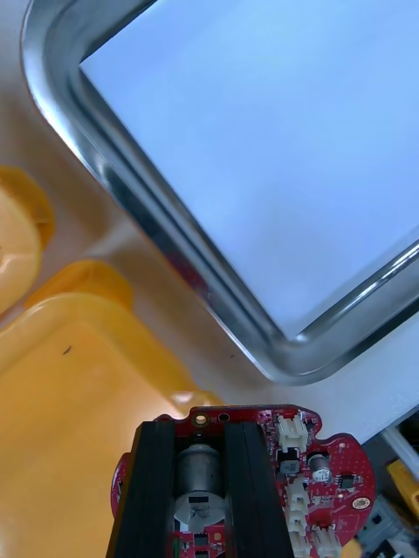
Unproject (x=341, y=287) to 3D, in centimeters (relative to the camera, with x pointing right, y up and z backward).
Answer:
(10.0, -1.2, -24.4)

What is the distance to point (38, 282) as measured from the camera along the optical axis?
0.203 meters

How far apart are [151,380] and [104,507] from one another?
0.419 feet

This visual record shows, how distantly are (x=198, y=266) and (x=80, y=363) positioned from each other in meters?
0.107

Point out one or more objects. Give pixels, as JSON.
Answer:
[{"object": "circuit board", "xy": [328, 472]}]

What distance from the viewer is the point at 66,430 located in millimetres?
242

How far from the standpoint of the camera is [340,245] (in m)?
0.231

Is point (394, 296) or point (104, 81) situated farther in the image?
point (394, 296)

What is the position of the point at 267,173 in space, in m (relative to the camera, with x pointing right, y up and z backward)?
(0.040, 0.058, -0.205)

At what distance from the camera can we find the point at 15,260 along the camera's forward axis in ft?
0.428

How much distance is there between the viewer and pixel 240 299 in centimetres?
22.6

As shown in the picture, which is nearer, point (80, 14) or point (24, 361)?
point (80, 14)

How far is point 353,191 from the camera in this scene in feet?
0.723

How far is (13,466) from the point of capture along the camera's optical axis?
243mm

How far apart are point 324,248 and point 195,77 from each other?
13.3 cm

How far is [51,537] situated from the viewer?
0.273 metres

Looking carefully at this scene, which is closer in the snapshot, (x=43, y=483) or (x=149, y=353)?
(x=149, y=353)

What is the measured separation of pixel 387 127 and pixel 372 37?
0.051m
